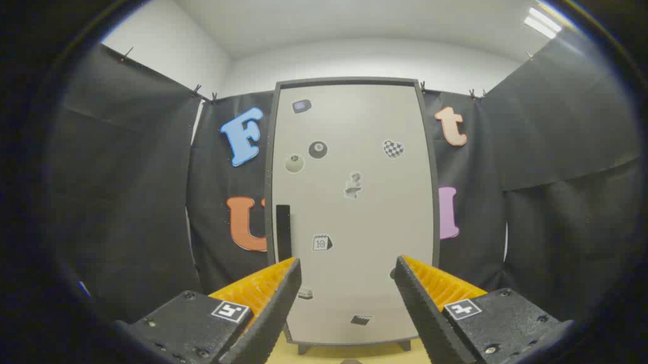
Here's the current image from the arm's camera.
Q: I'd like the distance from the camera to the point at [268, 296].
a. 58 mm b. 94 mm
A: b
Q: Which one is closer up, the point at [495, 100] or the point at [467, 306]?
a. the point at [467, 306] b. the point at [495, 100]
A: a
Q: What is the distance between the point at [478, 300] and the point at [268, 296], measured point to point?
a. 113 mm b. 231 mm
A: a
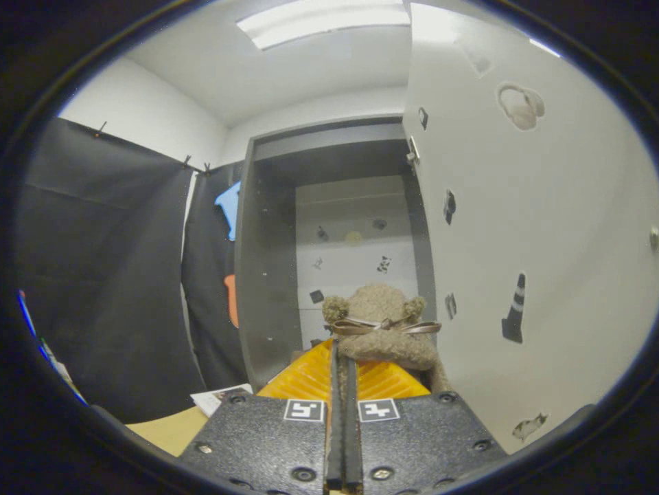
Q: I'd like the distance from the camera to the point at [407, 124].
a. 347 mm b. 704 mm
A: a
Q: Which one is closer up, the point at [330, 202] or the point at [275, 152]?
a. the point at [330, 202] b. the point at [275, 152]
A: b
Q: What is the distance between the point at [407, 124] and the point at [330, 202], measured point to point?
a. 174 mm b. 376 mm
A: b
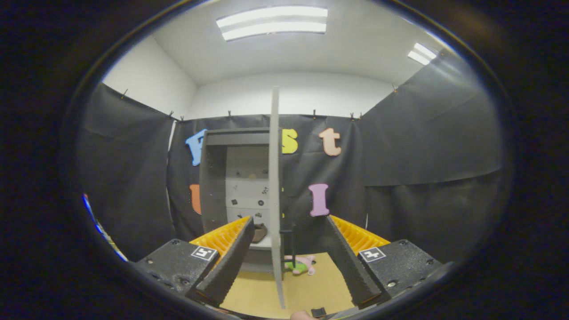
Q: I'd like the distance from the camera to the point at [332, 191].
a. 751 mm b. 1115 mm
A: b
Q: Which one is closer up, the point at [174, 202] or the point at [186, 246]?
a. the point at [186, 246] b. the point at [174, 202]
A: a
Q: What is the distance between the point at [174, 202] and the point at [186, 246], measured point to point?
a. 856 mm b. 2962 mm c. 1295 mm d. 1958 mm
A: c
